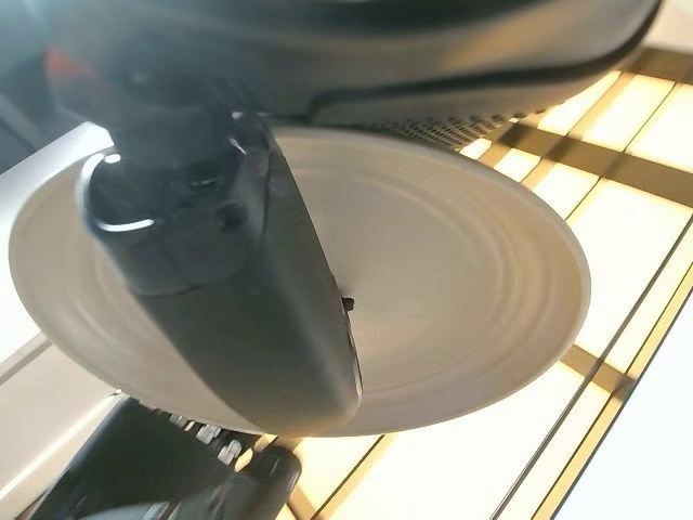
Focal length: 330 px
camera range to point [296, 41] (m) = 0.040
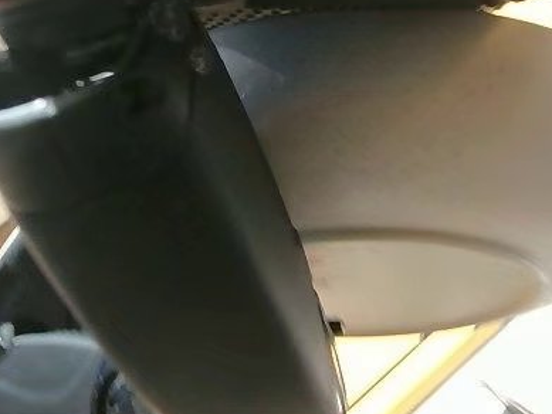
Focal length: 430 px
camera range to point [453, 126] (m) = 0.085
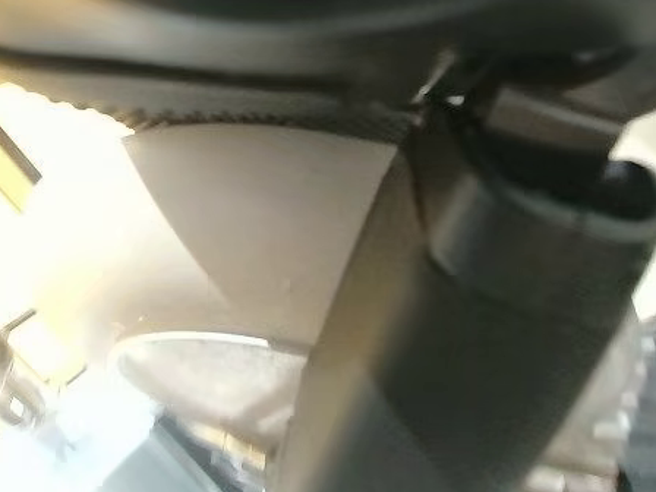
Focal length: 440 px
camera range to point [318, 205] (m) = 0.081
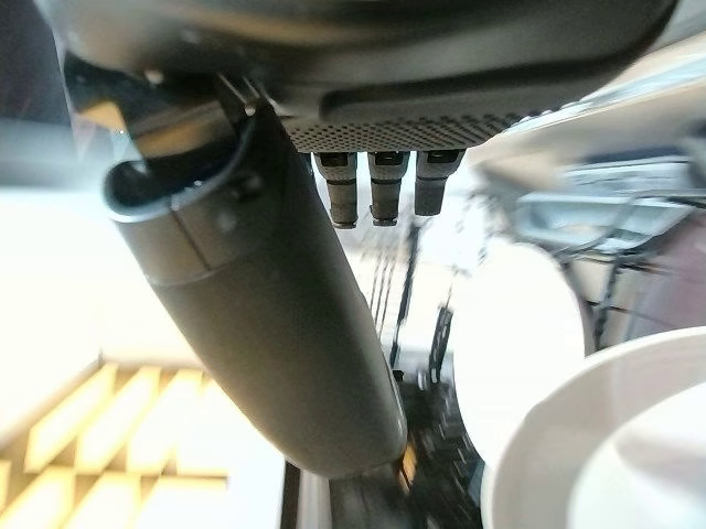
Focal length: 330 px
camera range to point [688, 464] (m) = 0.189
